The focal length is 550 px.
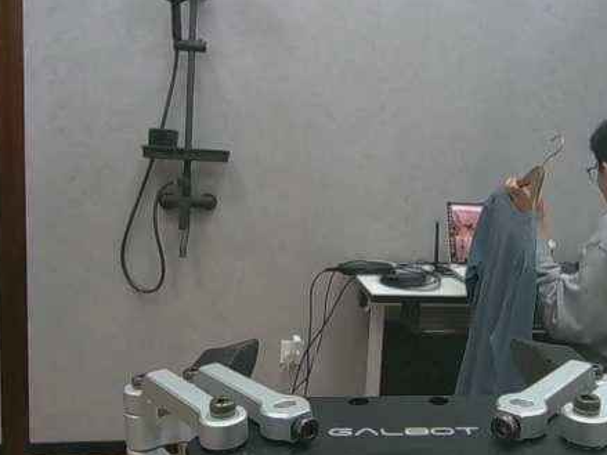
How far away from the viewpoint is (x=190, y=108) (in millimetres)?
1927

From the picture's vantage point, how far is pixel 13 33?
44.41 inches

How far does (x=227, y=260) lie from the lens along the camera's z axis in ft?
6.75

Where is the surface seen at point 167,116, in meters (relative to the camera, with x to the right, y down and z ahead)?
(-0.474, -0.391, 1.980)

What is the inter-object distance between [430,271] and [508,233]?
593mm

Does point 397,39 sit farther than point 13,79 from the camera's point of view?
Yes

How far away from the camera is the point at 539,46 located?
206.5cm

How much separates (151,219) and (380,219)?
845 mm

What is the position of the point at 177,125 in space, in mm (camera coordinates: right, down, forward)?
(-442, -364, 1987)

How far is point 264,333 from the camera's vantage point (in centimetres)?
209.4

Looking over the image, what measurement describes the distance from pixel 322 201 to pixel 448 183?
1.646ft

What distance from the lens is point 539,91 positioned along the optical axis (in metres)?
2.09

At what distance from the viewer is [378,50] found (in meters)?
2.02

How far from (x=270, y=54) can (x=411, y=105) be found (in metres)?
0.56

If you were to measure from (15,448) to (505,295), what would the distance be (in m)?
1.13

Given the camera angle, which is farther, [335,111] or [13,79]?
[335,111]

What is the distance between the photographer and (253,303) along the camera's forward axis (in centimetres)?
208.5

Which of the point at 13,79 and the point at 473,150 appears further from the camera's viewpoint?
the point at 473,150

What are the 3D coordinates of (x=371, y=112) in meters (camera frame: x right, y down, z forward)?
(0.258, -0.433, 2.041)

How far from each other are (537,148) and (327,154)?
84.8cm

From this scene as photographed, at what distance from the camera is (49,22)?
1917 millimetres
